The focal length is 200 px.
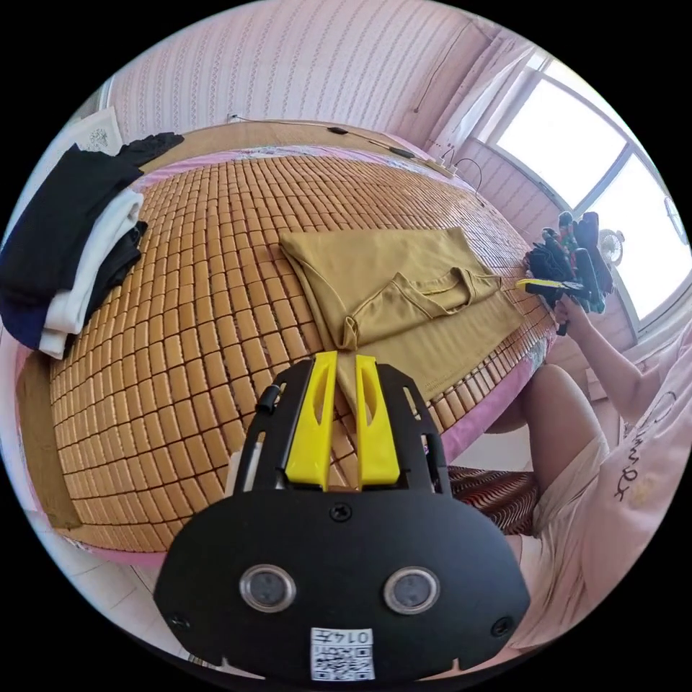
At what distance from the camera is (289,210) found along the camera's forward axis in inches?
15.02

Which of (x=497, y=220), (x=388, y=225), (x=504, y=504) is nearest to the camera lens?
(x=504, y=504)

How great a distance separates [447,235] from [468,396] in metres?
0.487

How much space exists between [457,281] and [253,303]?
1.437 feet

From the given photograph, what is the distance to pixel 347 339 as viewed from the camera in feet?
0.928

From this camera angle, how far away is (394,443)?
0.071 meters

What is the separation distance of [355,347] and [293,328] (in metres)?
0.094

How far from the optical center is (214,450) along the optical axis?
0.644 feet

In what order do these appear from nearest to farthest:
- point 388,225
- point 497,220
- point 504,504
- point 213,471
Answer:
1. point 213,471
2. point 504,504
3. point 388,225
4. point 497,220

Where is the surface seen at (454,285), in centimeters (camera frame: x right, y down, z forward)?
(24.2, -15.4, 41.9)

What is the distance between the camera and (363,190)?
1.677 feet

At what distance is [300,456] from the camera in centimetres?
6.6

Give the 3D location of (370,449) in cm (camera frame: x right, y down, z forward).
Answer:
(0.7, 3.5, 6.9)

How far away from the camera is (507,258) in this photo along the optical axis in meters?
0.647

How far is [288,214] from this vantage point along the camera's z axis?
1.232 ft

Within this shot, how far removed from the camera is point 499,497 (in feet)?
1.050

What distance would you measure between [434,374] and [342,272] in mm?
233

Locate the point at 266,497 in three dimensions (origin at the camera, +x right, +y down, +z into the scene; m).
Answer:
(-0.024, 0.042, 0.047)

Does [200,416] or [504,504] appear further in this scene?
[504,504]

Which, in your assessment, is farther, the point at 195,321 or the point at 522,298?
the point at 522,298

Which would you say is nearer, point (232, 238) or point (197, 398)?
point (197, 398)

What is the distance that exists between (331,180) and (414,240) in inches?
13.19

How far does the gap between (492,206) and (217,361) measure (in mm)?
1793
